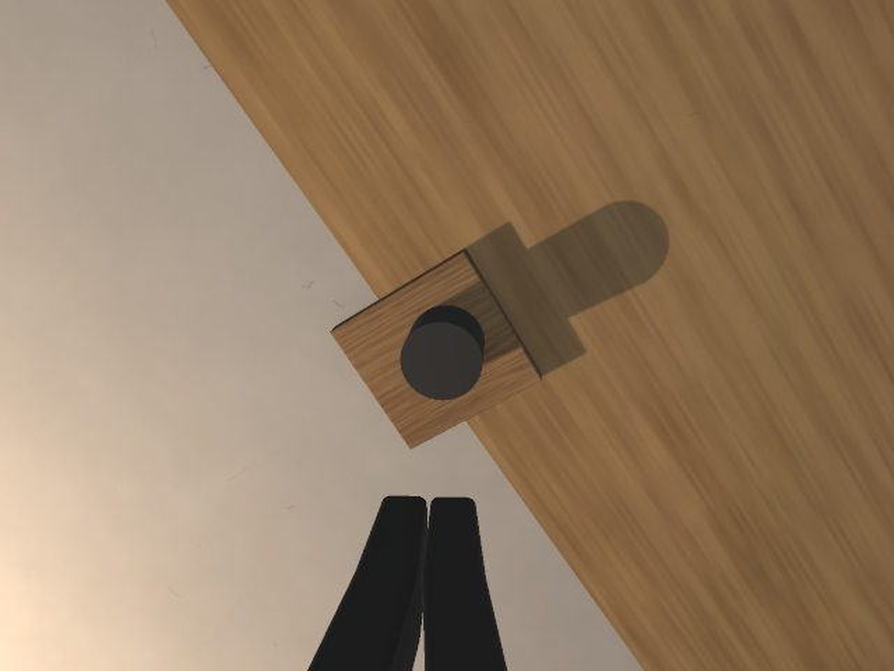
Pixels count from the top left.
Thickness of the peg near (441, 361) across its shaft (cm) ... 3
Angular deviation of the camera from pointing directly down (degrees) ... 18
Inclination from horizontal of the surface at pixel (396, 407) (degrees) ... 0
